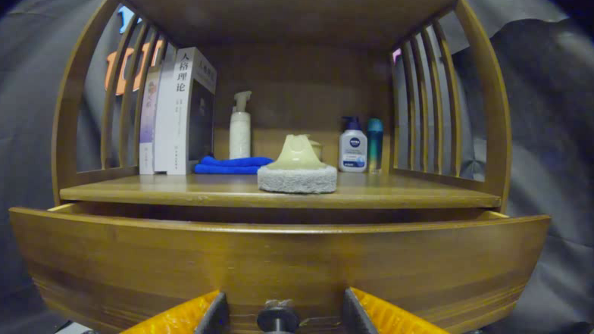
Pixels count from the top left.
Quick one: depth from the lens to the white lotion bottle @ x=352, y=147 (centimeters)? 52.5 cm.
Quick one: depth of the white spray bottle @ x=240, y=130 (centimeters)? 49.4 cm.
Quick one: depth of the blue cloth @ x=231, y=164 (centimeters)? 39.9 cm.
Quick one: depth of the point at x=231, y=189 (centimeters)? 21.8 cm.
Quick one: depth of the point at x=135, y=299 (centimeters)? 12.4 cm.
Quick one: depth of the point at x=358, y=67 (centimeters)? 54.9 cm.
